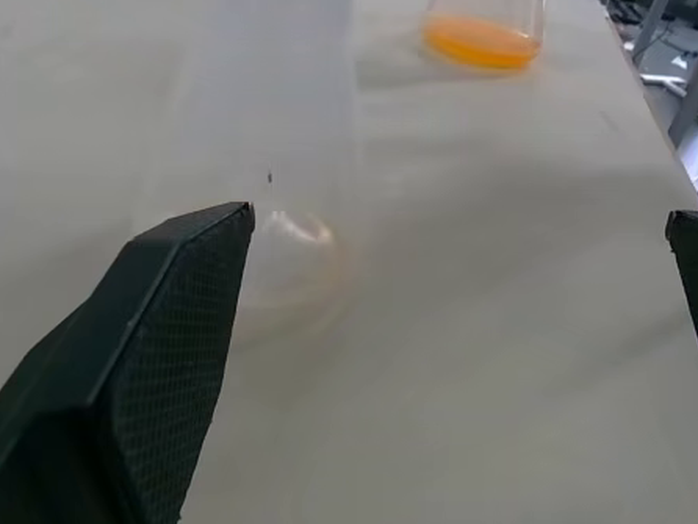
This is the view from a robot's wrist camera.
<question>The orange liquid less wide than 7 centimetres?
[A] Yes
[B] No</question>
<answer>[A]</answer>
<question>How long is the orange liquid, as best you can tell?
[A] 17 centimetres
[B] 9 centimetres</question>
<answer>[B]</answer>
